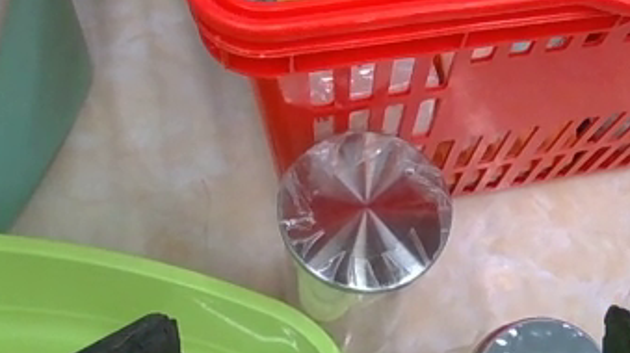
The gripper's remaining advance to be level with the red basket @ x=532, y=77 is 16.2 centimetres.
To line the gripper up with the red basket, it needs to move 5.9 centimetres to the right.
